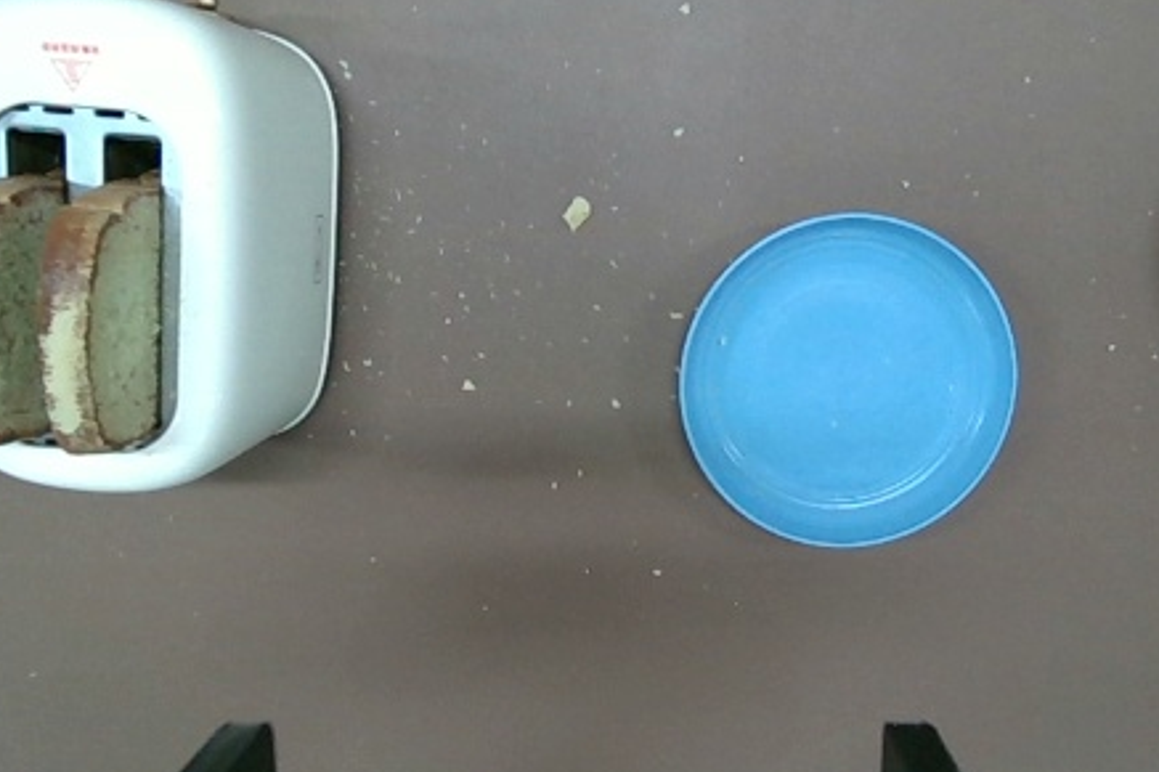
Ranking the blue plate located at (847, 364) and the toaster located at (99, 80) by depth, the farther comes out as the blue plate.
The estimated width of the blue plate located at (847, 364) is 19.9 cm.
